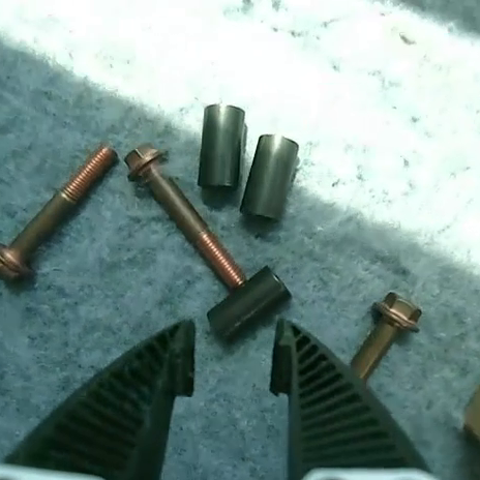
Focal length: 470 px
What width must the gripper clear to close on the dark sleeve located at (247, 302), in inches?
0.7
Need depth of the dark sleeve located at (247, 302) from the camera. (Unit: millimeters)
194
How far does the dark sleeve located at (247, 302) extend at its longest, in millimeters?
36
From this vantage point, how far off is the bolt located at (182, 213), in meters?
0.202
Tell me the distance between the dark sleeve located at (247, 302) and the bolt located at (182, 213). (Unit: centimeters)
4.8
